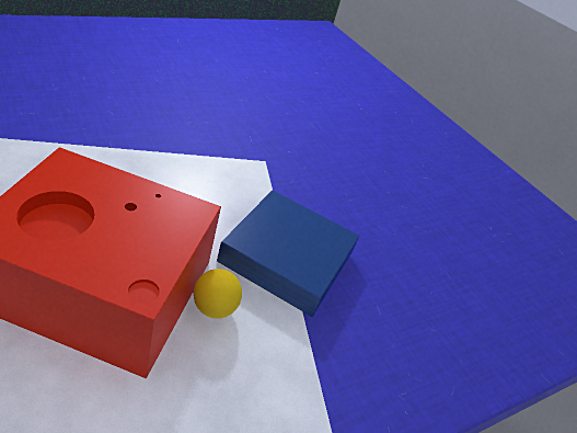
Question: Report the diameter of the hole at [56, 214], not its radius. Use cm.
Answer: 5.4 centimeters

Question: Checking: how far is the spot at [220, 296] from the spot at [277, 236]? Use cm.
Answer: 9.9 centimeters

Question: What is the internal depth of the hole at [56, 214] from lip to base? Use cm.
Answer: 1.3 centimeters

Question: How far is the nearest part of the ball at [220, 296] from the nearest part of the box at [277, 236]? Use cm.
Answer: 2.6 centimeters

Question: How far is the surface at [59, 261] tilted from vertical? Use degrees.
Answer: 90 degrees

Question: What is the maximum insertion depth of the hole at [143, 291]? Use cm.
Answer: 0.3 centimeters

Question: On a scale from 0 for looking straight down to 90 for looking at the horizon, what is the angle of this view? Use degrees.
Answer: 50 degrees

